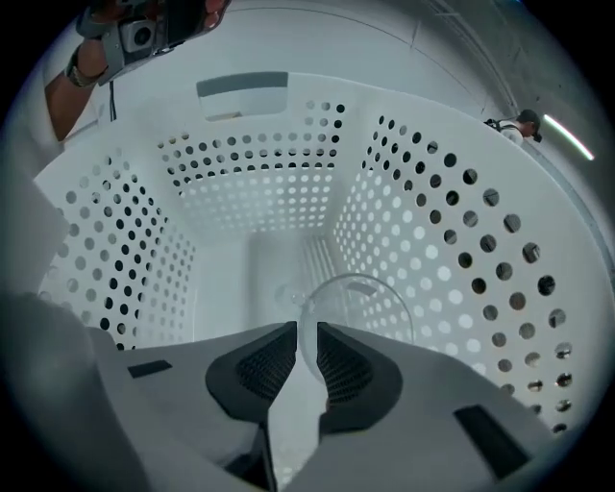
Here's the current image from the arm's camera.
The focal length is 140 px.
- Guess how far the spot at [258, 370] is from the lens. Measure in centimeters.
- about 7 centimeters
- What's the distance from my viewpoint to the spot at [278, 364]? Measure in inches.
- about 3 inches
